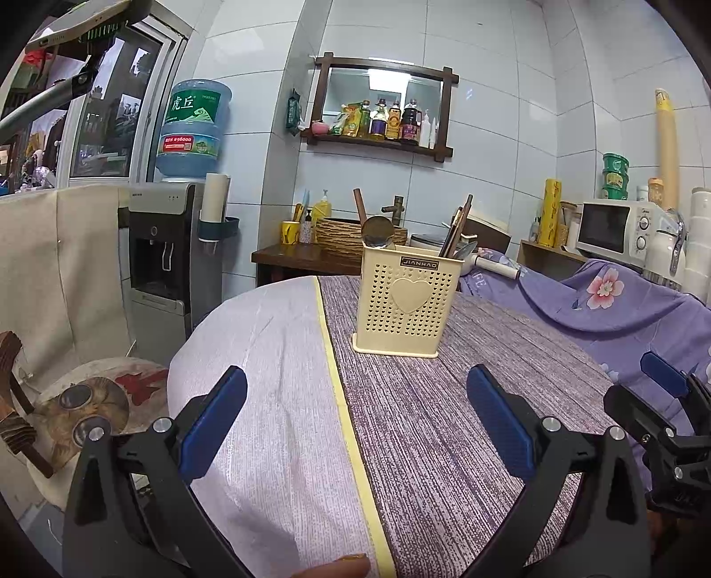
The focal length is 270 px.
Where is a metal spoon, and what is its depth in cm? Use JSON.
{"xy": [378, 231], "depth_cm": 37.4}
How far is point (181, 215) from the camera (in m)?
0.755
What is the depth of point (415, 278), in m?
0.369
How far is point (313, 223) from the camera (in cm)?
128.0
